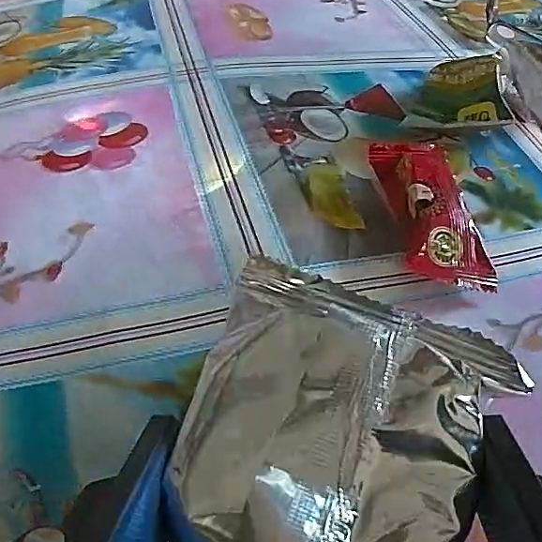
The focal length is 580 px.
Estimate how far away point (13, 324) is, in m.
0.163
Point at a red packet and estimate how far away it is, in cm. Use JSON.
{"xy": [432, 215], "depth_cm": 19.4}
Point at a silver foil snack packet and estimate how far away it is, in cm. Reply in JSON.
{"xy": [330, 469], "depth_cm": 9.6}
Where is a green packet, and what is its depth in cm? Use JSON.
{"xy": [461, 92], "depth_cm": 24.1}
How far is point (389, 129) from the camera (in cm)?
25.3
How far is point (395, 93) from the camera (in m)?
0.276
